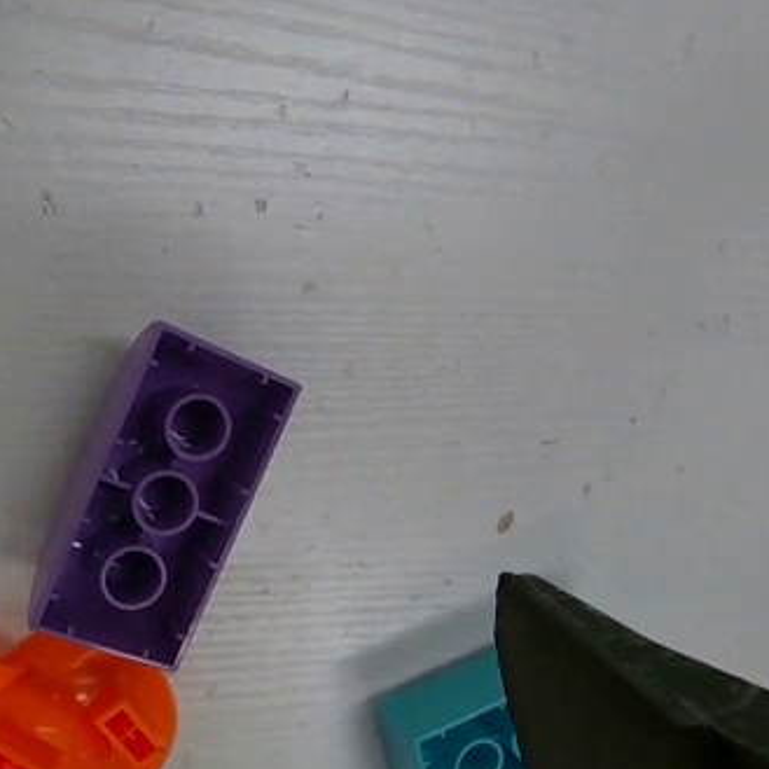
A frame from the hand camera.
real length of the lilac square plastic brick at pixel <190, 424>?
approximately 6.2 cm

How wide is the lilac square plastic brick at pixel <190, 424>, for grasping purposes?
approximately 3.3 cm

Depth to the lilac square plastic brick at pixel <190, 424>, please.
approximately 17.9 cm

